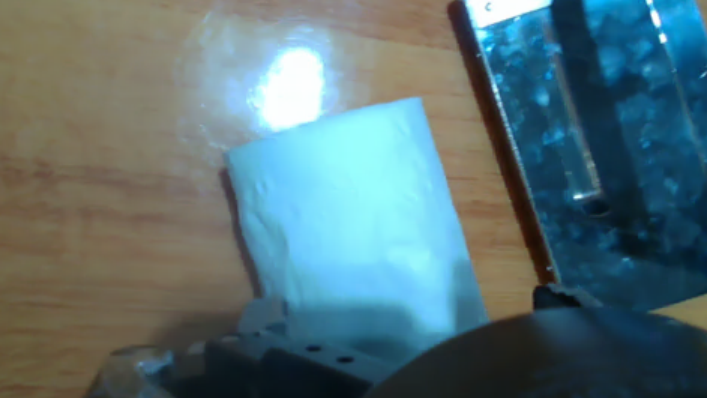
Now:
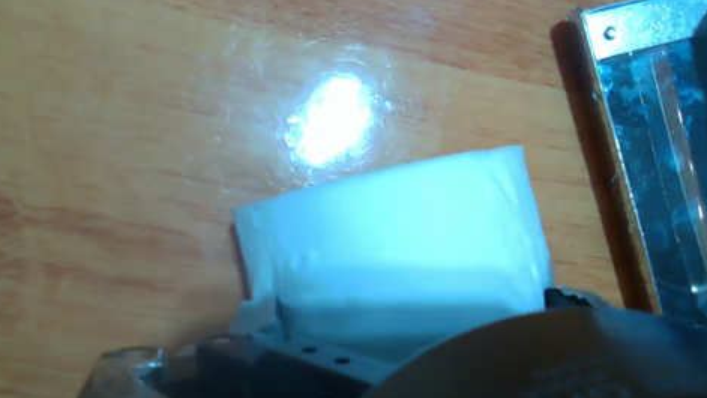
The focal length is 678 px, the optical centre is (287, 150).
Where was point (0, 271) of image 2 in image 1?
[45, 216]
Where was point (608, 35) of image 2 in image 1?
[488, 8]
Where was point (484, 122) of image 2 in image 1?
[401, 79]
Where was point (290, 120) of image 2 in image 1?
[256, 88]
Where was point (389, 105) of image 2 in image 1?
[331, 71]
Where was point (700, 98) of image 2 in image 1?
[558, 50]
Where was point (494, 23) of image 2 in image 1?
[405, 3]
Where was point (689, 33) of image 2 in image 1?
[548, 3]
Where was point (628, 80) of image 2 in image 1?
[504, 40]
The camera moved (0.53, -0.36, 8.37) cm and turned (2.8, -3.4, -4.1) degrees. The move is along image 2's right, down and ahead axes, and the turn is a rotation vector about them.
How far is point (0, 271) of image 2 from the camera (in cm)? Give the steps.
Same point in image 1: (45, 216)
Lens distortion: small
With the camera's turn undone = (45, 216) rotated by (-2.8, 3.4, 4.1) degrees = (83, 232)
Disparity in x = 83 − 0 = 83 px
Pixels from centre = 83 − 287 = -204 px
Depth = (focal length × move right − pixels from centre × move ahead) / disparity = (678 × 0.53 − (-204) × 8.37) / 83 = (359.34 − (-1707.48)) / 83 = 2066.82 / 83 = 24.9 cm
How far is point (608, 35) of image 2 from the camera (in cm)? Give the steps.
Same point in image 1: (488, 8)
Lens distortion: small
With the camera's turn undone = (488, 8) rotated by (-2.8, 3.4, 4.1) degrees = (539, 56)
Disparity in x = 539 − 608 = -69 px
Pixels from centre = 539 − 287 = 252 px
Depth = (focal length × move right − pixels from centre × move ahead) / disparity = (678 × 0.53 − 252 × 8.37) / (-69) = (359.34 − 2109.24) / (-69) = -1749.9 / (-69) = 25.4 cm
